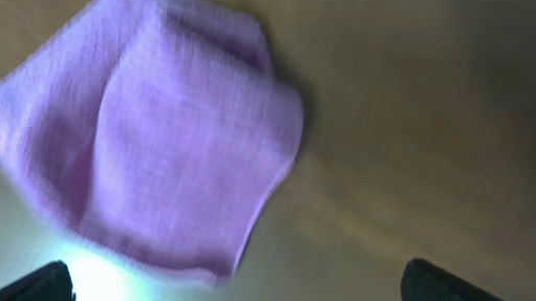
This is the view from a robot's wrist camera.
Find the true width of the purple cloth. Roughly is fine. 19 cm.
please estimate depth for the purple cloth
Roughly is fine. 23 cm.
